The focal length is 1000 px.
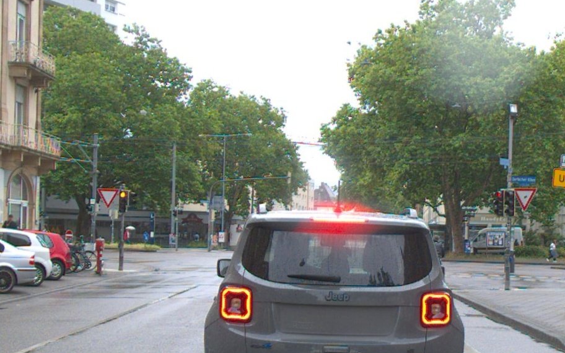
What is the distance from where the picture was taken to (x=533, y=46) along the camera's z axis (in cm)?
7218

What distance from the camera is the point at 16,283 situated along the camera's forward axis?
25.8 meters

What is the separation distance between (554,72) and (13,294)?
56.1m

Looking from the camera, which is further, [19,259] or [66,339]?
[19,259]

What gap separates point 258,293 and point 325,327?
48 centimetres

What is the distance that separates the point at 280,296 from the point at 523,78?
6798cm

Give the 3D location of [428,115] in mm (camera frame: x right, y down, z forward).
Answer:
(10813, -4310, 73690)

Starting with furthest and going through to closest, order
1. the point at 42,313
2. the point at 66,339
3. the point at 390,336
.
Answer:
the point at 42,313 > the point at 66,339 > the point at 390,336

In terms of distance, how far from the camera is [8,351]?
1329 centimetres

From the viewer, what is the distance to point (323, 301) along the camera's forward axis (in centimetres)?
619

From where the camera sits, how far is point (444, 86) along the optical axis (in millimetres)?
73367

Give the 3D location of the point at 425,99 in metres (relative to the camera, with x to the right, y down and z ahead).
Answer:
(10.49, -5.37, 72.88)

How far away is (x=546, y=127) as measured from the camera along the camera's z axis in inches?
2806

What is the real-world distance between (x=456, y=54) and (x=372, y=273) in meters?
67.5

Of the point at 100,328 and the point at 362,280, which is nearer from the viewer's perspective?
the point at 362,280

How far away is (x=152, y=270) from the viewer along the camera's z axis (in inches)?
1723

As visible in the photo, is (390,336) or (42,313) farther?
(42,313)

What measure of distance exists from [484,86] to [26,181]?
35.8 meters

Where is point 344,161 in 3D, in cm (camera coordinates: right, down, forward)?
(485, -113, 7862)

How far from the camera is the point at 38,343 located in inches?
568

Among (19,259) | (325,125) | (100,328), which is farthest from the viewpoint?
(325,125)

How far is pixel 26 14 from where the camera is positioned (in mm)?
47929

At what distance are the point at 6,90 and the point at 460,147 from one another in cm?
3768
